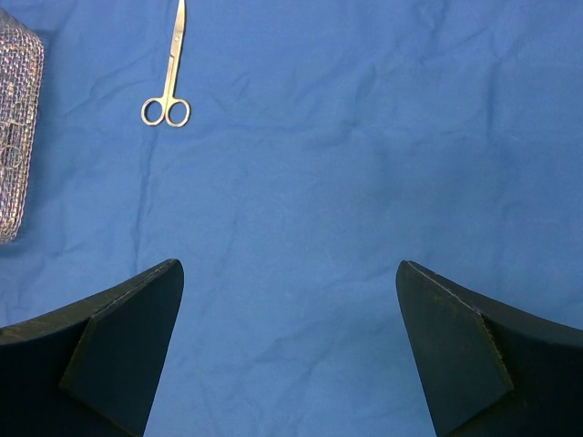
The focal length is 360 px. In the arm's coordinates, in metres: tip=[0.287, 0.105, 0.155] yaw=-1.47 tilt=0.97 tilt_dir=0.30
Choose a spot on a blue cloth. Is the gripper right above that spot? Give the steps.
Blue cloth: at (367, 136)
Where the gripper would land: (335, 252)
Gap right in the picture ≈ 0.027 m
Gap up in the picture ≈ 0.097 m
Picture right, in the arm's axes = (cos(yaw), sin(yaw)) = (cos(-1.47), sin(-1.47)) = (0.101, -0.995)
Picture up, in the arm's axes = (-sin(yaw), cos(yaw)) = (0.995, 0.101)
Move = gap right × picture right + gap up × picture up = 0.027 × (0.101, -0.995) + 0.097 × (0.995, 0.101) = (0.099, -0.017) m
Target = tip + move = (0.287, 0.105) + (0.099, -0.017) = (0.386, 0.088) m
Distance to move = √(0.099² + (-0.017)²) = 0.100 m
Lined up (within 0.02 m)? 0.100 ≥ 0.02, so no
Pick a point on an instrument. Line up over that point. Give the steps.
Instrument: at (167, 100)
Where the gripper would land: (335, 252)
Gap right in the picture ≈ -0.164 m
Gap up in the picture ≈ 0.145 m
Picture right, in the arm's axes = (cos(yaw), sin(yaw)) = (cos(-1.47), sin(-1.47)) = (0.101, -0.995)
Picture up, in the arm's axes = (-sin(yaw), cos(yaw)) = (0.995, 0.101)
Move = gap right × picture right + gap up × picture up = -0.164 × (0.101, -0.995) + 0.145 × (0.995, 0.101) = (0.128, 0.178) m
Target = tip + move = (0.287, 0.105) + (0.128, 0.178) = (0.415, 0.283) m
Distance to move = √(0.128² + 0.178²) = 0.219 m
Lined up before moving (within 0.02 m)? 0.219 ≥ 0.02, so no
